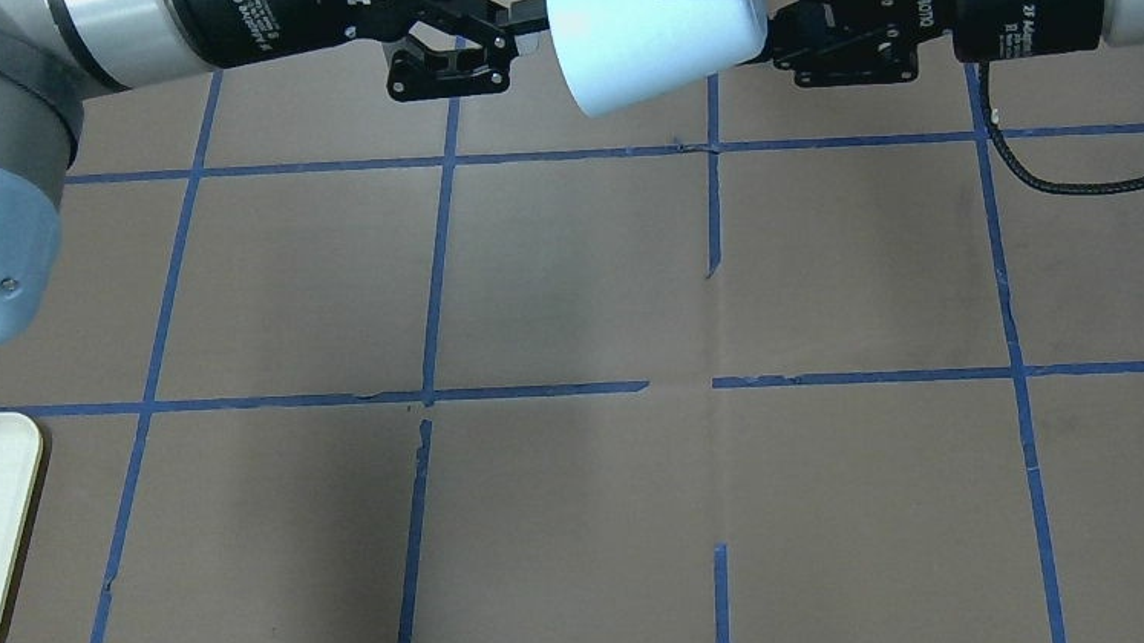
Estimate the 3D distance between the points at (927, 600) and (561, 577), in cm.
27.9
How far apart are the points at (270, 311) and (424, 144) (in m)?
0.21
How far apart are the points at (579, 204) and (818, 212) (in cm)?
21.5
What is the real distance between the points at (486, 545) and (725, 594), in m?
0.19
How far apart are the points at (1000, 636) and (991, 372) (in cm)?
21.5
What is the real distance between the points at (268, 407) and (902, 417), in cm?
52.9
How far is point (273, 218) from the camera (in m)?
0.98
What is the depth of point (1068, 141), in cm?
96.5
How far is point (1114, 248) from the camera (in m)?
0.91
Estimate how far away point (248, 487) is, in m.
0.87
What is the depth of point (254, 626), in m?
0.83
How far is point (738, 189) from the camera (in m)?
0.96
